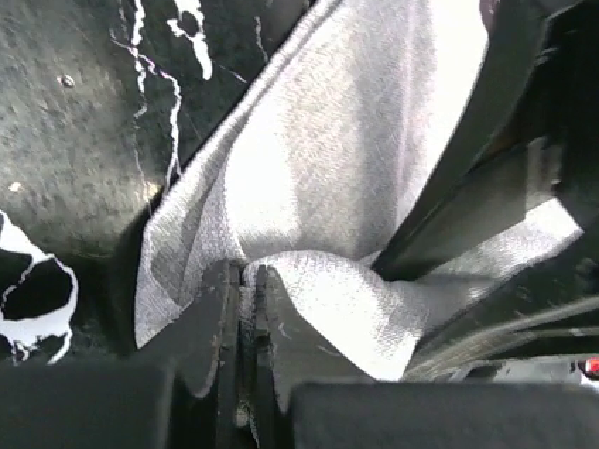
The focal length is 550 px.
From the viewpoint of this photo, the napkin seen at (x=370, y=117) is 20.5 cm away.
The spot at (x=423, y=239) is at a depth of 18.8 cm.
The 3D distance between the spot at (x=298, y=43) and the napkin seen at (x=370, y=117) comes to 4.6 cm.
